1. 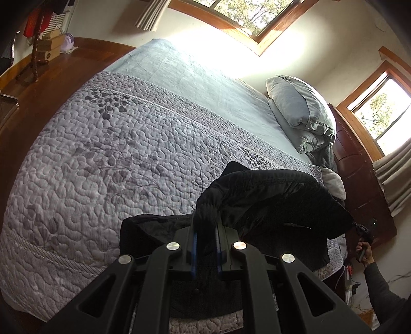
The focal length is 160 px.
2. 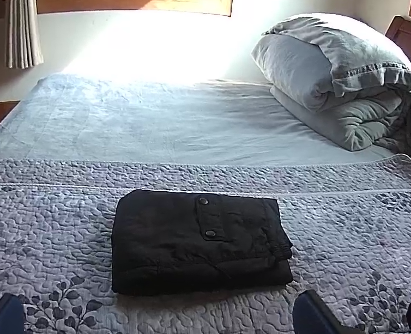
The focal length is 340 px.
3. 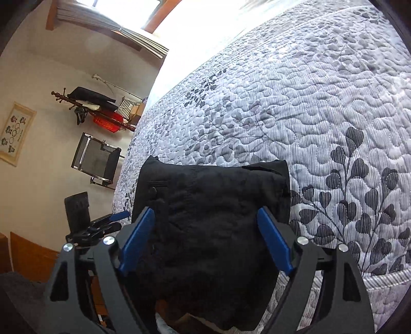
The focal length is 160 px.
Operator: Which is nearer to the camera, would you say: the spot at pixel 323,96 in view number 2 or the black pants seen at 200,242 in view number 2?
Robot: black pants seen at 200,242 in view number 2
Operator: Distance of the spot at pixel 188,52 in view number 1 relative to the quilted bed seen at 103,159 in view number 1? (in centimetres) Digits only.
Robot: 122.2
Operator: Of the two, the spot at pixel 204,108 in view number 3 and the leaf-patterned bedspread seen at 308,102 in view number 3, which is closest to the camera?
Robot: leaf-patterned bedspread seen at 308,102 in view number 3
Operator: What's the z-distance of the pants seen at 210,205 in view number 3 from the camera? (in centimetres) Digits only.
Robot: 13.6
